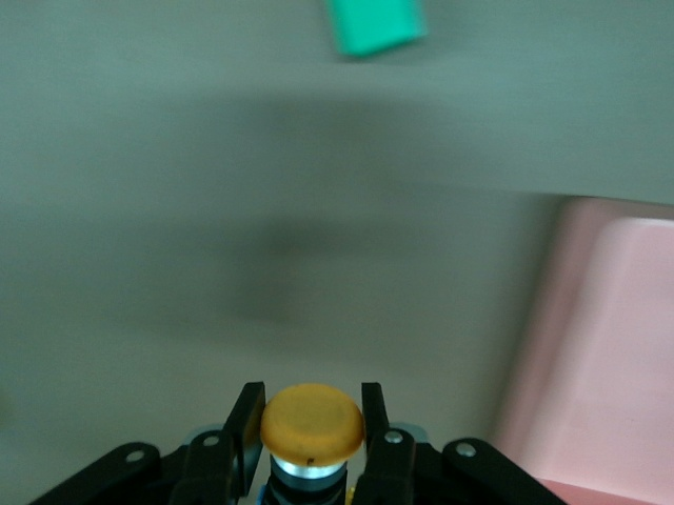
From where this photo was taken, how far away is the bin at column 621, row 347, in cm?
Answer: About 35.6 centimeters.
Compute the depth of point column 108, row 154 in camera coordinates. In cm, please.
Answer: About 39.2 centimeters.
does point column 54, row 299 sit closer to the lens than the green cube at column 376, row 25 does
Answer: No.
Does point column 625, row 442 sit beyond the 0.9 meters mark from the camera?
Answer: No.
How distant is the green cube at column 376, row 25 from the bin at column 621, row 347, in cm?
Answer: About 33.6 centimeters.
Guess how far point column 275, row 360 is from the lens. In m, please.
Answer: About 0.439 meters.
